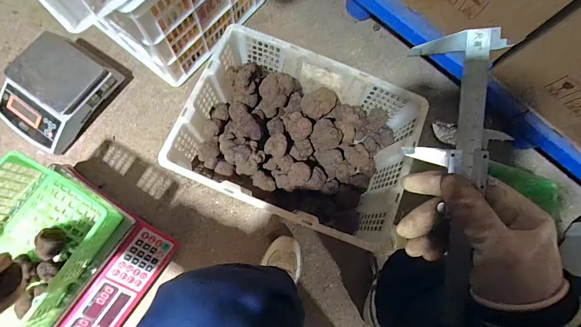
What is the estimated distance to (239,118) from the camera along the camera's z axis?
2.152ft

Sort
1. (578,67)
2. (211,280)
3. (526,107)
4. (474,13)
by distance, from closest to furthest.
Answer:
(211,280) < (578,67) < (474,13) < (526,107)

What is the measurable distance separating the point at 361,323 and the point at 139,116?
74.1 cm

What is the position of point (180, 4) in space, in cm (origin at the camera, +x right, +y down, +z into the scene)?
(-22.6, -32.7, 61.4)

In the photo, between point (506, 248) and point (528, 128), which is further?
point (528, 128)

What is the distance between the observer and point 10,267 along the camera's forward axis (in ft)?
1.371

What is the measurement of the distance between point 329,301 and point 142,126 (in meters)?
0.628

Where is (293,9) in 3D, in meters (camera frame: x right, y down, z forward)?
(0.008, -0.436, 0.845)

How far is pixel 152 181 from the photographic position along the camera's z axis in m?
0.731

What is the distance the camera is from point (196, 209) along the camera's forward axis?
718 millimetres

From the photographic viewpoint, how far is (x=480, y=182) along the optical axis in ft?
0.736

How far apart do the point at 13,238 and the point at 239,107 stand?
521 mm

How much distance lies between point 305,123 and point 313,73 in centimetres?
13.4

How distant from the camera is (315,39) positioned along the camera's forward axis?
0.833 meters

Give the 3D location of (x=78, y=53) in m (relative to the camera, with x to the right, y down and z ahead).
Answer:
(-0.507, -0.262, 0.714)

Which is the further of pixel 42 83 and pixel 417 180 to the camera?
pixel 42 83

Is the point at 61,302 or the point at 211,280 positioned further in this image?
the point at 61,302

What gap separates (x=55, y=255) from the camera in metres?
0.574

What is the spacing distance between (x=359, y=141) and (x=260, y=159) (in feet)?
0.937

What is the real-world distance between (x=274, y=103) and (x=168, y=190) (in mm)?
335

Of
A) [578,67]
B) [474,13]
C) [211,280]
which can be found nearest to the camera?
[211,280]

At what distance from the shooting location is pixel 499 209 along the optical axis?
218 millimetres

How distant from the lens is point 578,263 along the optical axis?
0.871m
